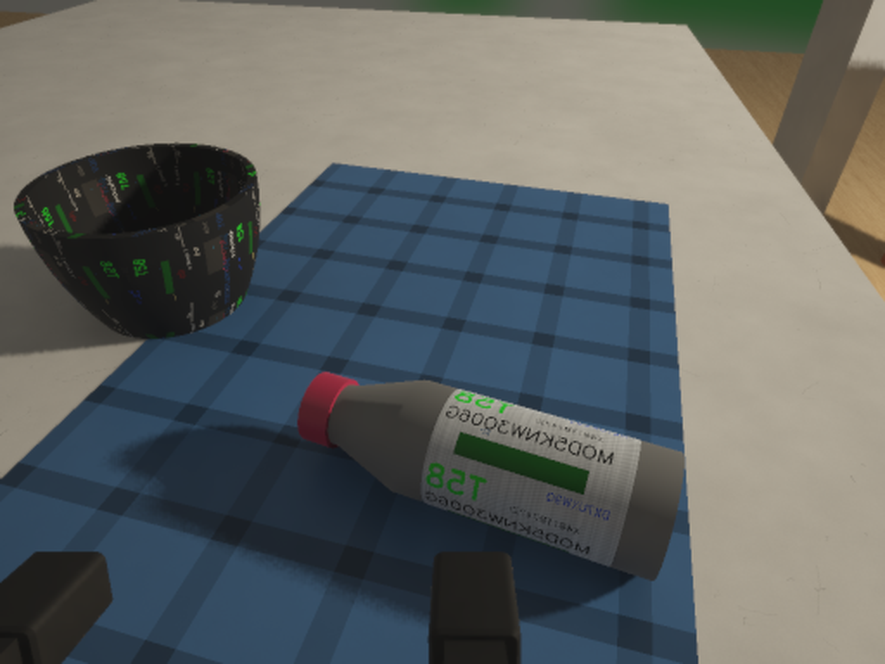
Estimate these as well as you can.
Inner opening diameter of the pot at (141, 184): 109 mm
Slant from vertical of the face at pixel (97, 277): 9 deg
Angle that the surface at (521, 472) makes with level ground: 42 deg
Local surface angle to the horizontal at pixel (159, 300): 75 deg
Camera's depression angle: 38 deg
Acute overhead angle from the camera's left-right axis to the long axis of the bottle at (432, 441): 22 deg
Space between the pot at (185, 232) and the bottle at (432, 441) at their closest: 96 mm
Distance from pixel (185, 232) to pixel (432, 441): 162 mm
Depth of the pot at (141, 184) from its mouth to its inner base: 63 mm
